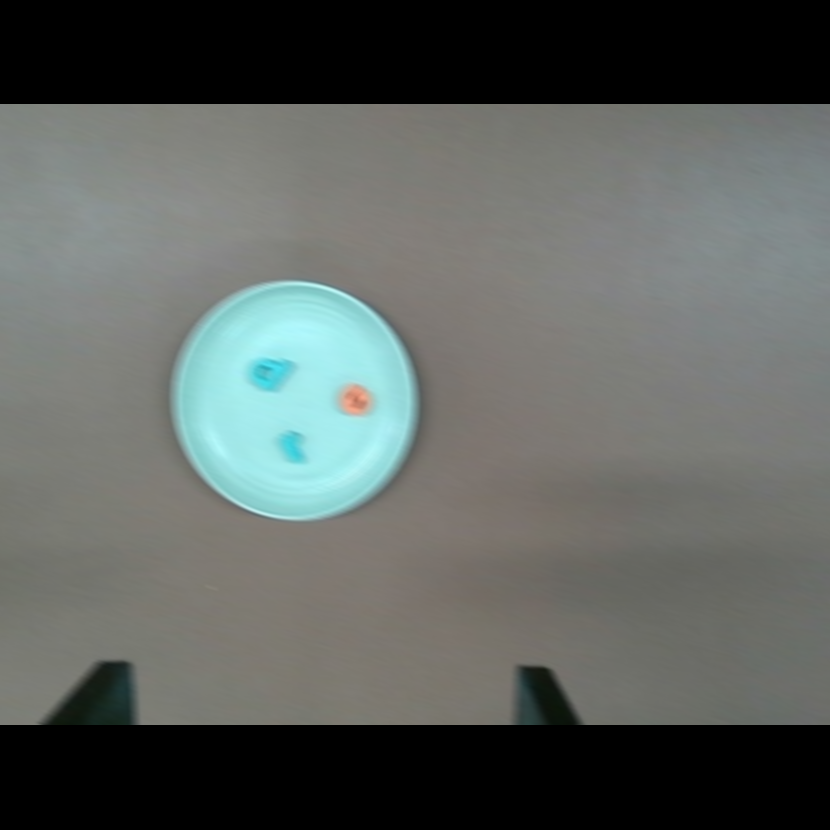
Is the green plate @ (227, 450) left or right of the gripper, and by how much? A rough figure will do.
left by 0.11m
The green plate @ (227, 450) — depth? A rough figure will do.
0.56m
